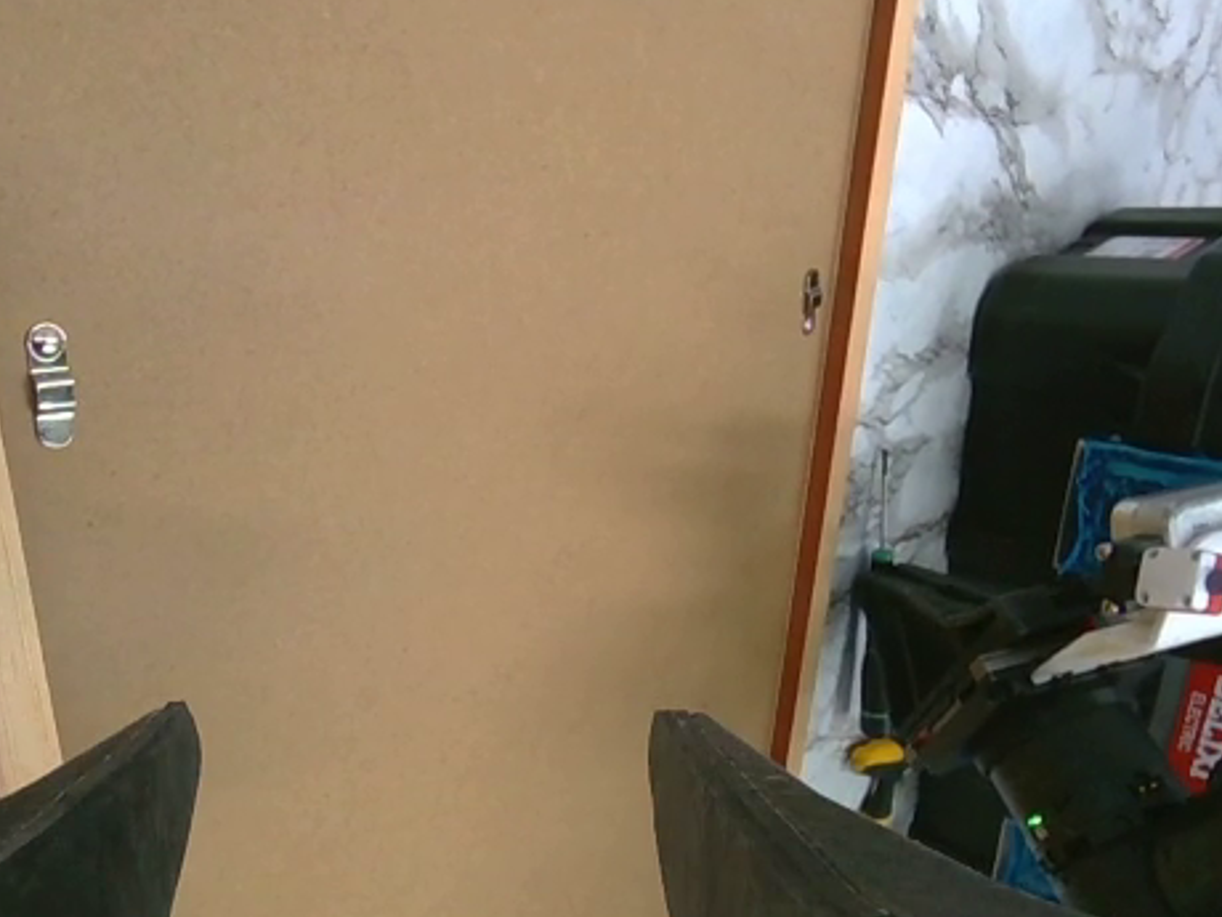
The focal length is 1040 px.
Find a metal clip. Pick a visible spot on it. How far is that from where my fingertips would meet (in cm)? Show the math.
Where the fingertips would meet: at (430, 739), depth ≈ 14.9 cm
Metal clip: at (46, 344), depth ≈ 19.9 cm
Forward = object depth - fingertip depth = 19.9 - 14.9 = 5.0 cm
Right of the fingertips ≈ -7.6 cm
Down from the fingertips ≈ -6.9 cm
Distance = √(forward² + right² + down²) = √(5.0² + (-7.6)² + (-6.9)²) = 11.4 cm
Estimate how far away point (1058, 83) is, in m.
0.481
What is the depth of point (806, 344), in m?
0.384
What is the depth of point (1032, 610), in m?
0.375
